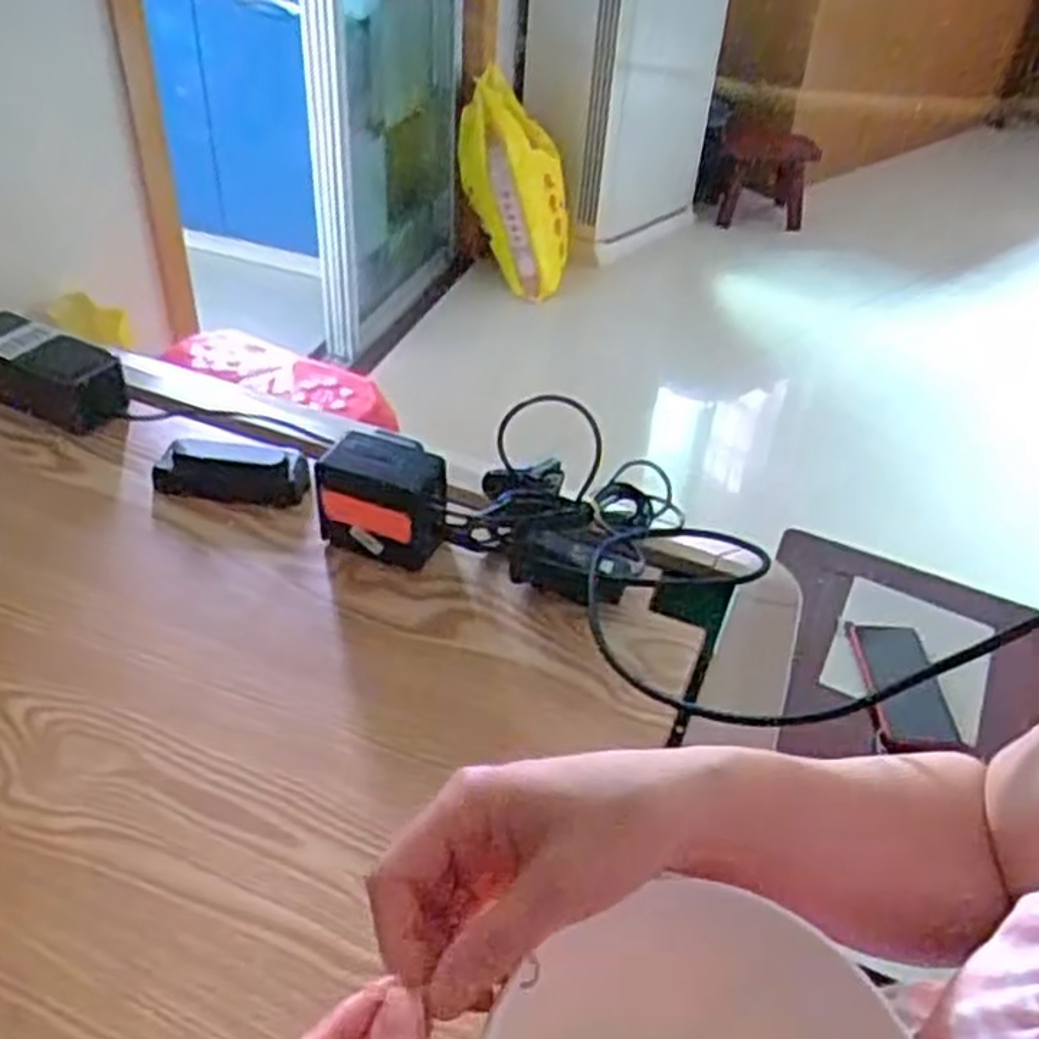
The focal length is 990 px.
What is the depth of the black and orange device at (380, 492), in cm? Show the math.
Opposite edges: (381, 432), (381, 563)
Physical size ≈ 8.9 cm
Apparent size = 563 - 432 = 131 px
Distance from the camera = focal length * physical size / apparent size = 990 * 8.9 / 131 = 67.3 cm
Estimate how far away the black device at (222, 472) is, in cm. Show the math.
Opposite edges: (154, 465), (310, 480)
Physical size ≈ 11.8 cm
Apparent size = sqrt((310 - 154)^2 + (480 - 465)^2) = 157 px
Distance from the camera = focal length * physical size / apparent size = 990 * 11.8 / 157 = 74.4 cm
